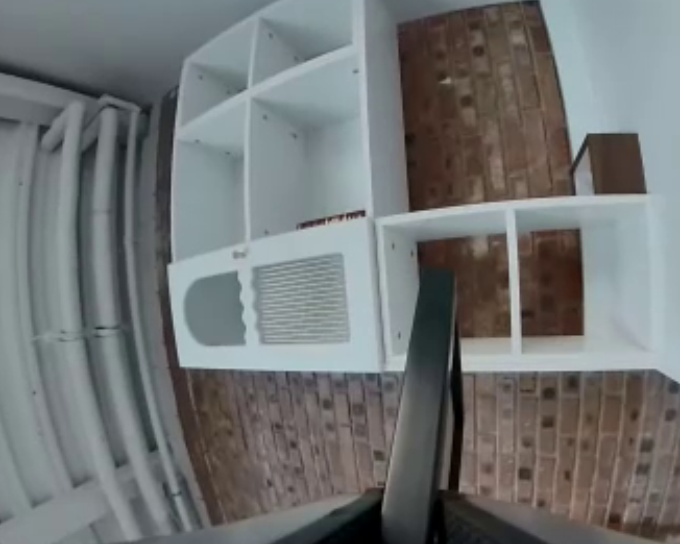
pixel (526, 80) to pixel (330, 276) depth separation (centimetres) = 10.7
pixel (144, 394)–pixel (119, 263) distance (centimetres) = 61.9
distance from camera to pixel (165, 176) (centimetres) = 154.7
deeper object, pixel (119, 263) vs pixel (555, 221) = pixel (119, 263)
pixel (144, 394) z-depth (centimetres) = 136.8
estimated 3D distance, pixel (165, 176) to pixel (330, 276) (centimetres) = 133.2
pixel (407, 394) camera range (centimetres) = 10.0
